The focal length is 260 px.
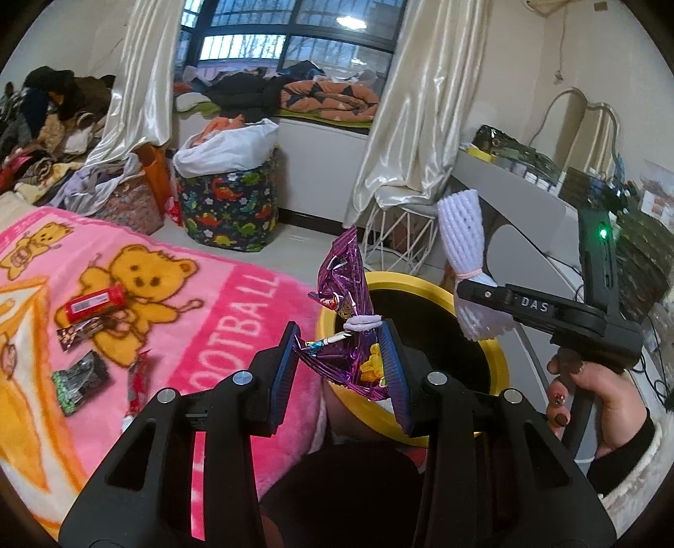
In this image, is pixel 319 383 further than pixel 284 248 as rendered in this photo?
No

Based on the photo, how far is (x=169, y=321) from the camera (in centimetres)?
26.3

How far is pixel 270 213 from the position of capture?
1277mm

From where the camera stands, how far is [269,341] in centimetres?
28.6

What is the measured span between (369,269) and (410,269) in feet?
0.78

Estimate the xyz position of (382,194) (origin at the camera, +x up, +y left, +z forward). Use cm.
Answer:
(35.0, -21.9, 119.1)

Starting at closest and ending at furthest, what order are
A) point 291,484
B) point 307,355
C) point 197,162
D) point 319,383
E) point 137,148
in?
point 307,355
point 291,484
point 319,383
point 197,162
point 137,148

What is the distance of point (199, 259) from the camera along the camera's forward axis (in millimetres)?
365

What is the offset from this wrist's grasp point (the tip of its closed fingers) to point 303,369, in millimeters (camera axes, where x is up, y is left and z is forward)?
(-80, 38, 149)

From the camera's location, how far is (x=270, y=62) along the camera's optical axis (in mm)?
1622

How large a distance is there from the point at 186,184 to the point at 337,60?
1.58m

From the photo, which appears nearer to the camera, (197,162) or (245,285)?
(245,285)

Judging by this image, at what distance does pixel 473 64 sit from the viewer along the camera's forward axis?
2.819 ft

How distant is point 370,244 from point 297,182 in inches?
22.19

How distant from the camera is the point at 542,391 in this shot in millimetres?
385

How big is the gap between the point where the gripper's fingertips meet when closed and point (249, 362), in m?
0.17

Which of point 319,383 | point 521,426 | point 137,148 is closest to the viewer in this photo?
point 521,426

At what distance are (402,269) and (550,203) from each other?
954 mm

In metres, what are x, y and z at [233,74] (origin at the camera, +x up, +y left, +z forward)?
(1.241, 0.665, 1.226)

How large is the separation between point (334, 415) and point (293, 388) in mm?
63

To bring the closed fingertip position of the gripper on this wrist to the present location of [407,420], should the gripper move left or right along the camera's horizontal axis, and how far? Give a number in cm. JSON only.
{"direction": "right", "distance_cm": 2.1}

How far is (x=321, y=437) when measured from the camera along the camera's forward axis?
0.842 feet

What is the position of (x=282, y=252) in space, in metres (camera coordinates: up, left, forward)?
(0.081, 0.288, 1.350)

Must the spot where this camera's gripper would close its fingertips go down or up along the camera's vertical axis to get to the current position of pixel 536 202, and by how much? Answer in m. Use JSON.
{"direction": "up", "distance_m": 0.214}

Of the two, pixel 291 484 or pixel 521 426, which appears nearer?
pixel 521 426

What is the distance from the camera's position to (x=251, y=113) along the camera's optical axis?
3.750 feet

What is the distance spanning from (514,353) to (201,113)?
1.89 meters
